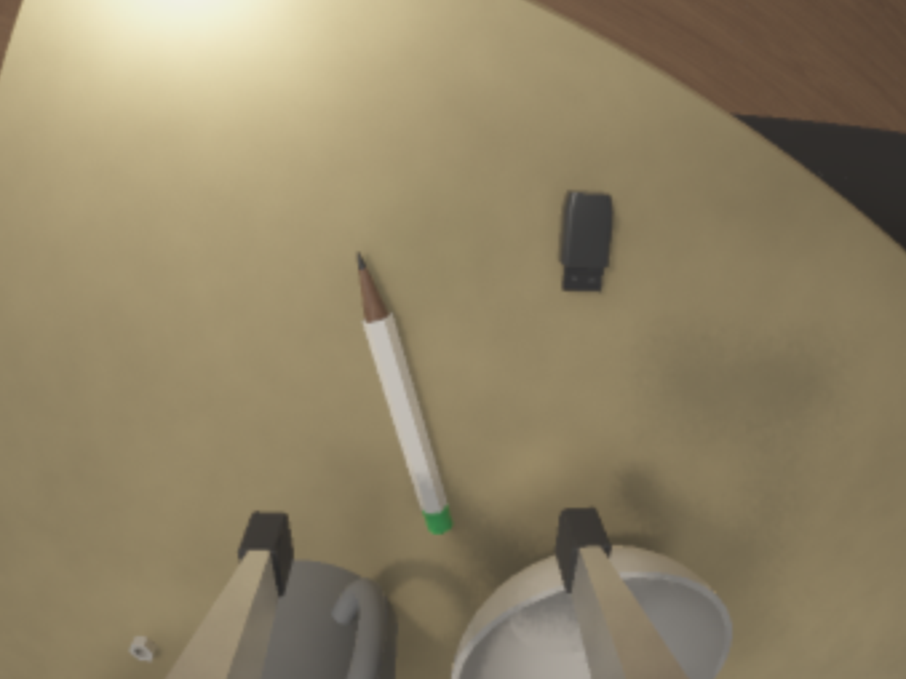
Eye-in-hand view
**How far do I shift left or right to line up with the plug in centimeters?**
right 5.3 centimetres

**Which way should the end effector shift to line up with the nut, left or right?**
left

**Which way is the pencil from the fingertips, left or right, and how far in centimeters?**
left 0.7 centimetres

**Figure out the distance from the fingertips to the bowl at 546,653. In centimeters, please.**
about 17.4 centimetres

**What left-right shift would put the TCP in line with the surface at 319,431 in centimeters?**
left 4.0 centimetres

